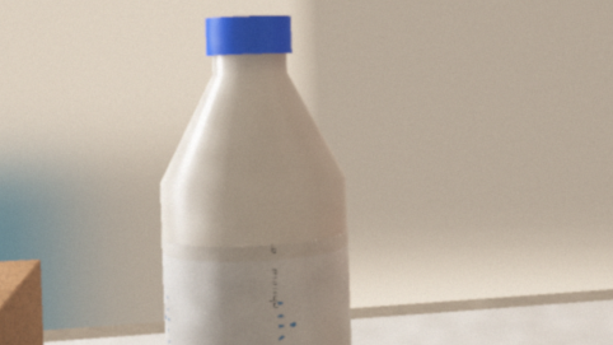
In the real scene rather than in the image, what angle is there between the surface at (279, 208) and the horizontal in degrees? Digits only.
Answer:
90
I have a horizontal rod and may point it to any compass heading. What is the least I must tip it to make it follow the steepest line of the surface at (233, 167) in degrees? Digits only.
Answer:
63
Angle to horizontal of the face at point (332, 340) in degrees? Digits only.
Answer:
90
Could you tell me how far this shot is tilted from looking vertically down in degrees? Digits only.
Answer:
85
